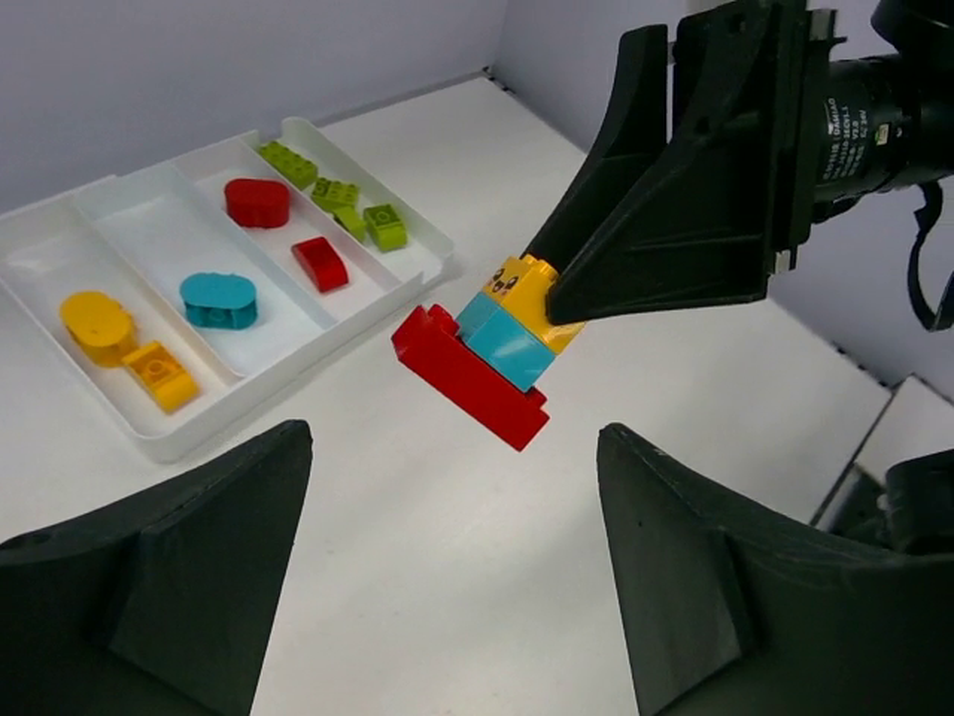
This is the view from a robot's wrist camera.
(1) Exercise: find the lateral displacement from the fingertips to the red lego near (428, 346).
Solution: 0.4 in left
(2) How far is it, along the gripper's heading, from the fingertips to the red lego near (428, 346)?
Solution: 2.3 in
